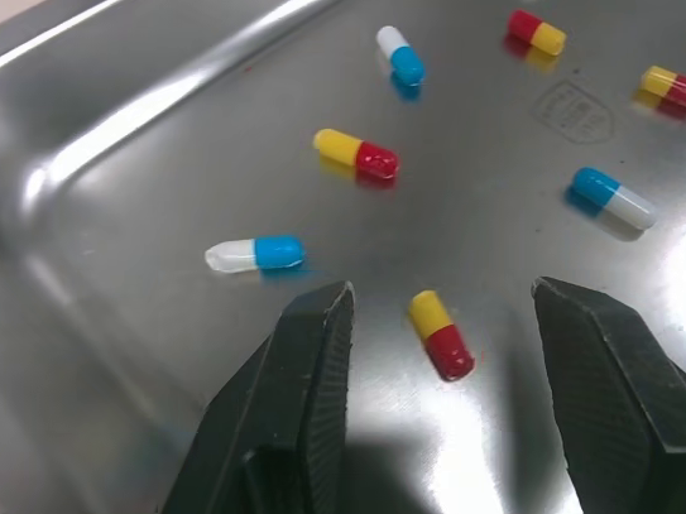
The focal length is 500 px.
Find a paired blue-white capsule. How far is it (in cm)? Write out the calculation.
Location: (593, 183)
Edge pixels: (576, 174), (654, 223)
Apparent size = sqrt((654 - 576)^2 + (223 - 174)^2) = 92 px
Physical size ≈ 2.2 cm
Distance from the camera = focal length * physical size / apparent size = 500 * 2.2 / 92 = 12.0 cm
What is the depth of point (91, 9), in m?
0.12
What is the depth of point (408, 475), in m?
0.10
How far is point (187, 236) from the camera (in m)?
0.12
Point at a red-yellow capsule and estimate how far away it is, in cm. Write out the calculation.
Location: (444, 344)
Edge pixels: (417, 294), (461, 376)
Apparent size = sqrt((461 - 417)^2 + (376 - 294)^2) = 93 px
Physical size ≈ 2.0 cm
Distance from the camera = focal length * physical size / apparent size = 500 * 2.0 / 93 = 10.8 cm
